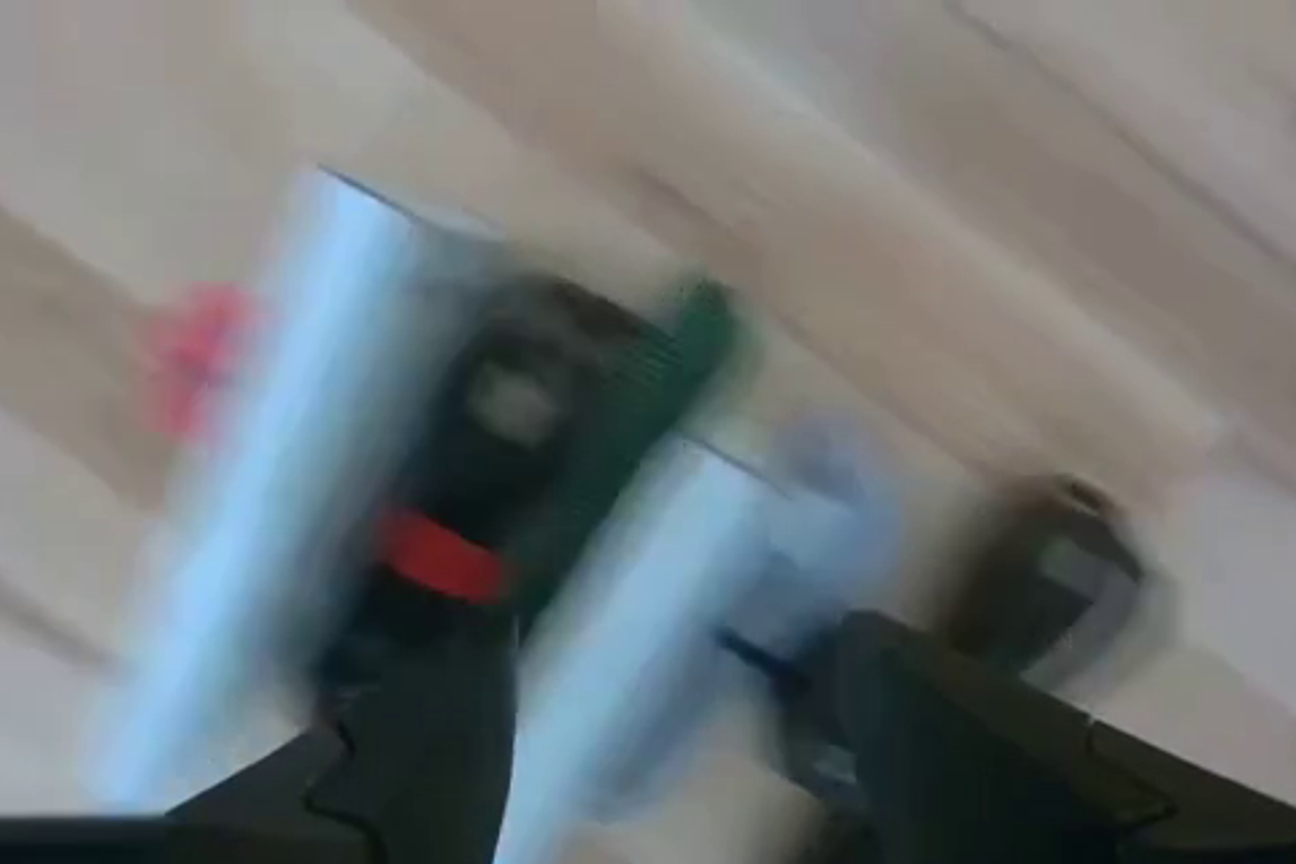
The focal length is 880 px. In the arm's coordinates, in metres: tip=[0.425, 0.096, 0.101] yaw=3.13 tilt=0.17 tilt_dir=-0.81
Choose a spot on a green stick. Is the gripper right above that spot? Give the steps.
Green stick: pixel (652, 379)
Spot straight below the gripper: (690, 574)
Gap right in the picture ≈ -0.011 m
Gap up in the picture ≈ 0.021 m
Picture right, in the arm's axes = (cos(yaw), sin(yaw)) = (cos(3.13), sin(3.13)) = (-1.000, 0.012)
Picture up, in the arm's axes = (-sin(yaw), cos(yaw)) = (-0.012, -1.000)
Move = gap right × picture right + gap up × picture up = -0.011 × (-1.000, 0.012) + 0.021 × (-0.012, -1.000) = (0.011, -0.021) m
Target = tip + move = (0.425, 0.096) + (0.011, -0.021) = (0.436, 0.075) m
Distance to move = √(0.011² + (-0.021)²) = 0.024 m
Lined up (within 0.02 m)? 0.024 ≥ 0.02, so no
